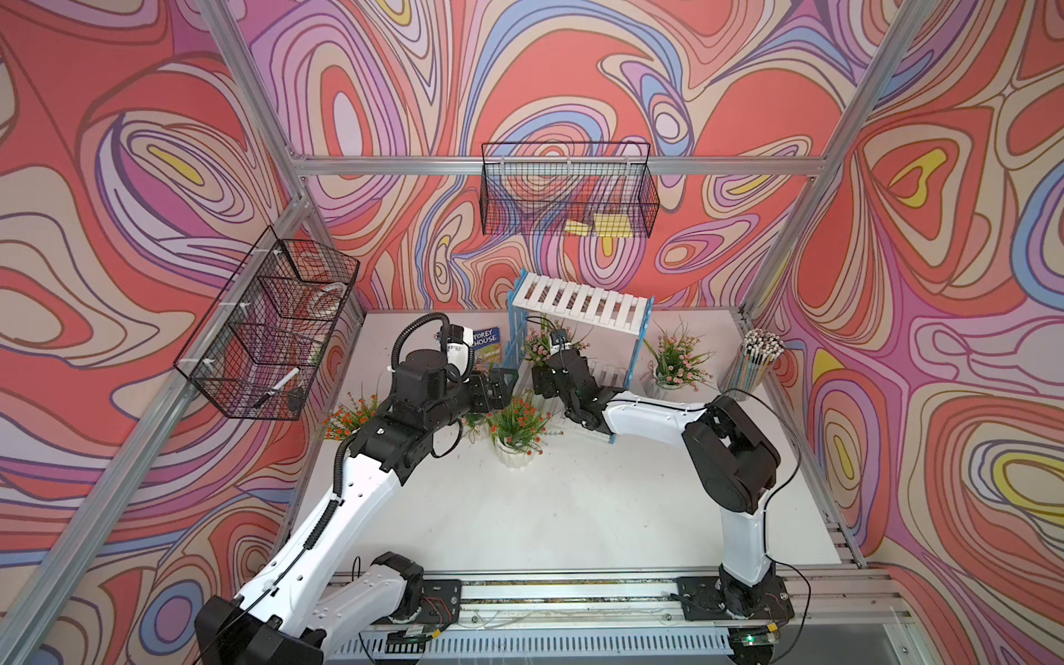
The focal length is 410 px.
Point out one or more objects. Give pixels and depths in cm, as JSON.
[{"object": "pencil holder cup with pencils", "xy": [756, 351], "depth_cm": 90.3}]
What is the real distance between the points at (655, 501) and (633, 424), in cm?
32.7
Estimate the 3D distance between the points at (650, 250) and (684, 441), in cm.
72.3
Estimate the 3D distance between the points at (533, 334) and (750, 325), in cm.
77.0
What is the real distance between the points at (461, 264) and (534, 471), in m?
0.601
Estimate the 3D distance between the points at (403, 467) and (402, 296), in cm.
80.9
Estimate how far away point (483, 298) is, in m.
1.233
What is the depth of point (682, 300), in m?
1.260
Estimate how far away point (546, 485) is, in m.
0.892
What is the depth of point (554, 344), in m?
0.835
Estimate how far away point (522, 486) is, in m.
0.901
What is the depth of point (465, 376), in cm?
61.5
